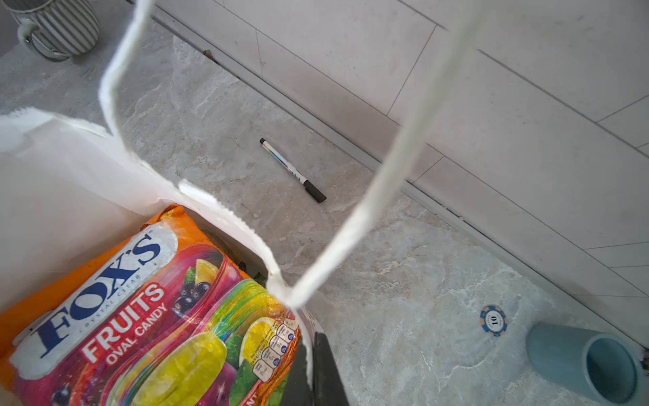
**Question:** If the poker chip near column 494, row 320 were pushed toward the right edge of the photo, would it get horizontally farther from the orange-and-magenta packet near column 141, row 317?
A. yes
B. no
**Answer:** A

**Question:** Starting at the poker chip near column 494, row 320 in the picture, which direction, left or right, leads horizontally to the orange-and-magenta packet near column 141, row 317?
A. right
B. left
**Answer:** B

